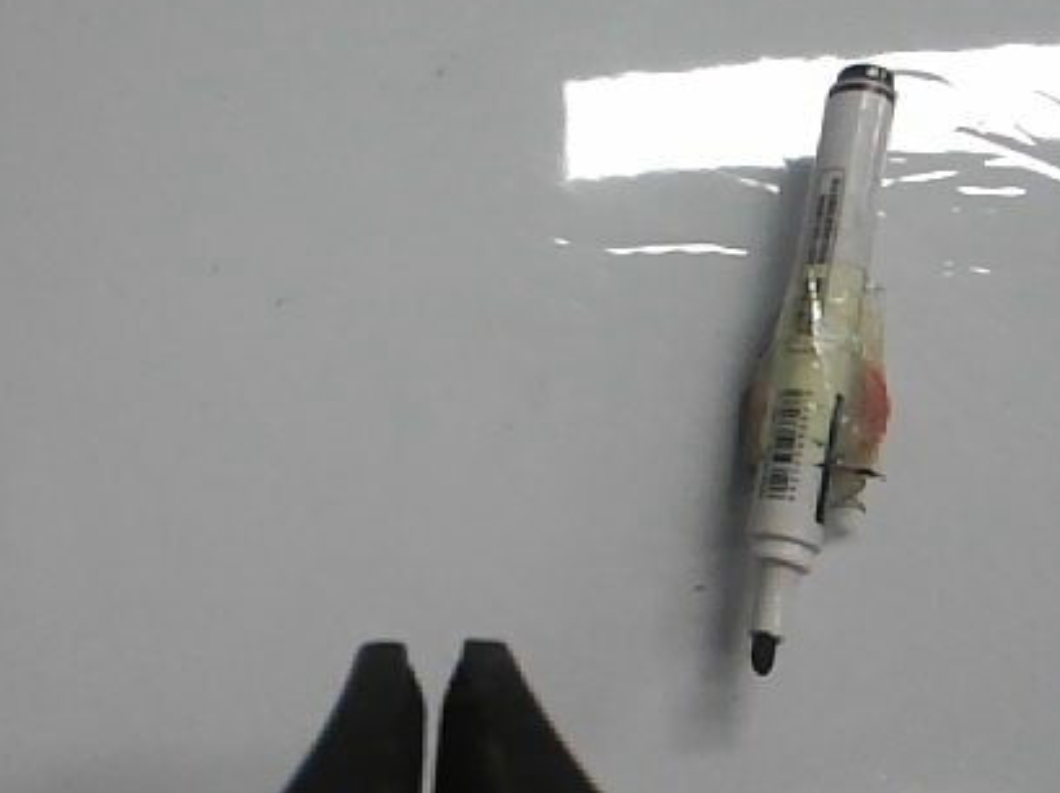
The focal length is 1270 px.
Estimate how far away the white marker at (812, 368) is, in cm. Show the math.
Physical size ~ 2.5 cm
Edges: (761, 368), (882, 370)
Apparent size = sqrt((882 - 761)**2 + (370 - 368)**2) = 121 px
Depth = focal length * physical size / apparent size = 1270 * 2.5 / 121 = 26.2 cm
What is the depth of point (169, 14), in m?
0.317
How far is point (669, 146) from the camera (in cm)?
30.5
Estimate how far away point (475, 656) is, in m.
0.108
